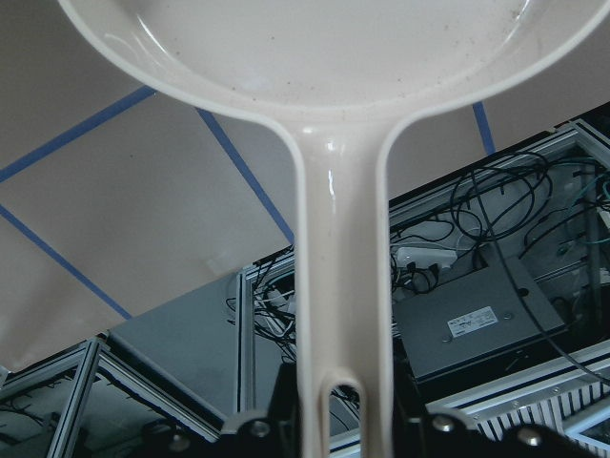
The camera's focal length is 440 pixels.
deeper of the point at column 572, row 427 and the point at column 431, row 77: the point at column 572, row 427
the point at column 498, row 97 range from camera: 43.5 cm
the point at column 257, row 233 distance from viewpoint: 50.7 cm
farther target (the point at column 300, row 132, the point at column 455, row 221): the point at column 455, row 221
distance camera to the point at column 56, row 156: 43.4 cm
